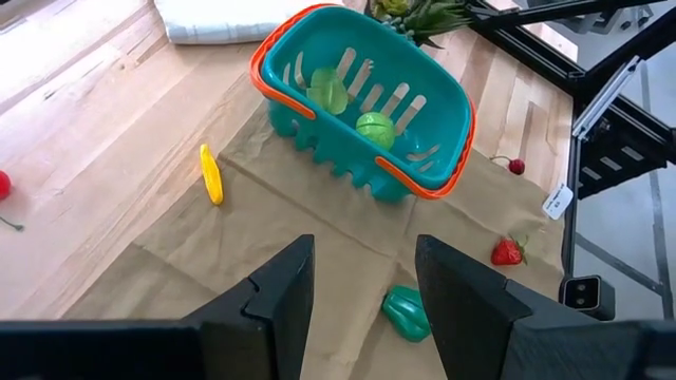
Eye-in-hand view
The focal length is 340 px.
Which edge of the image, left or right, should be trimmed inward to remove the green toy pepper at (x=402, y=304) while keeping the red toy strawberry at (x=508, y=254)? Return JSON.
Answer:
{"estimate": "left"}
Seen from the camera, does reaching the green toy pepper at (x=402, y=304) from its right put the hand between the red toy strawberry at (x=508, y=254) and the green toy pepper at (x=402, y=304)? Return JSON.
Answer:
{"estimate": "yes"}
